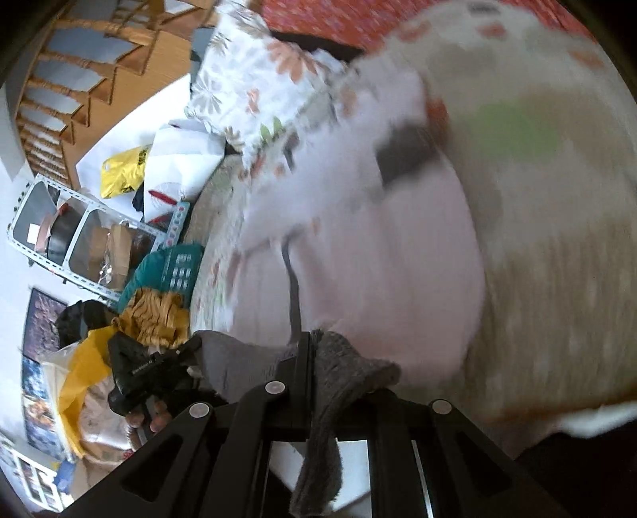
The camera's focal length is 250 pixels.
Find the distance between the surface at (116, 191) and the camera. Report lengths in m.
0.787 m

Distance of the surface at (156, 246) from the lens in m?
1.028 m

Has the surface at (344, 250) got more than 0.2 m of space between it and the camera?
yes

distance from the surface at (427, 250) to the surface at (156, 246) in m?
1.223 m

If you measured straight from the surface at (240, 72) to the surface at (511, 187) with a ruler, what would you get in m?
0.663 m

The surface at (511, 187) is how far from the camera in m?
0.127 m

